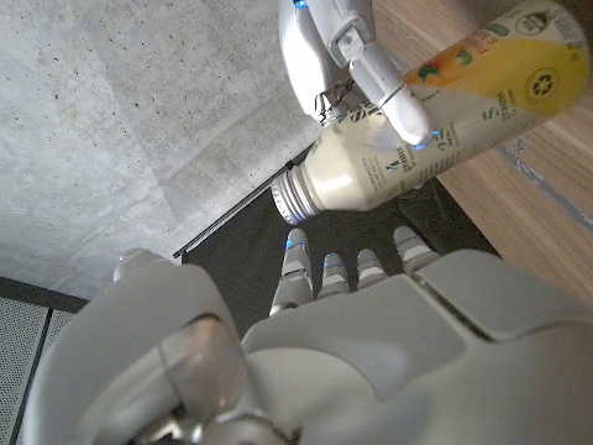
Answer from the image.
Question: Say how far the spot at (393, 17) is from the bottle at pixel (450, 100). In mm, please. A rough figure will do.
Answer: around 349 millimeters

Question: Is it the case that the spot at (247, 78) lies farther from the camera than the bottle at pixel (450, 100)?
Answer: yes

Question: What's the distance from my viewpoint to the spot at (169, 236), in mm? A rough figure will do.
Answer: around 1168 millimeters

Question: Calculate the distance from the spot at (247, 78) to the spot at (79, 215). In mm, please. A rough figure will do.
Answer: around 761 millimeters

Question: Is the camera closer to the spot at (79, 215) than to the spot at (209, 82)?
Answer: no

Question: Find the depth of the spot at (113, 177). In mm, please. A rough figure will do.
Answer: around 899 millimeters

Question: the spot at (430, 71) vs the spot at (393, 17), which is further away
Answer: the spot at (393, 17)

